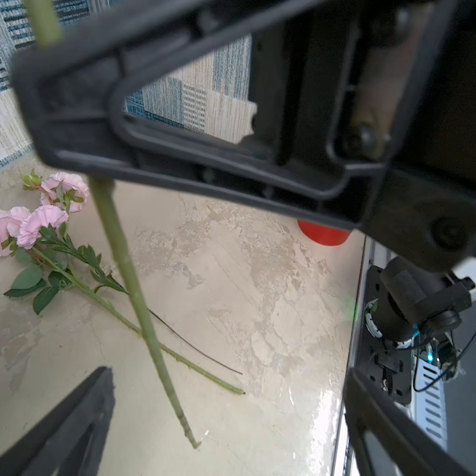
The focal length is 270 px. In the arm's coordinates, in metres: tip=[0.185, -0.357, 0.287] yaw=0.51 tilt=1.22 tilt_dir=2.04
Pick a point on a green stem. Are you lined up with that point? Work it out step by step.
Green stem: pixel (72, 278)
Going straight down, the gripper lands at: (207, 460)
Error right in the image ≈ -0.212 m
Error up in the image ≈ 0.195 m
Image right, in the arm's axes = (cos(yaw), sin(yaw)) = (cos(0.51), sin(0.51)) = (0.873, 0.488)
Image up, in the arm's axes = (-sin(yaw), cos(yaw)) = (-0.488, 0.873)
Move = error right · image right + error up · image up = -0.212 · (0.873, 0.488) + 0.195 · (-0.488, 0.873) = (-0.280, 0.067) m
New position = tip + move = (0.185, -0.357) + (-0.280, 0.067) = (-0.095, -0.290) m
Length of the move = √((-0.280)² + 0.067²) = 0.288 m
Lined up (within 0.02 m)? 0.288 ≥ 0.02, so no
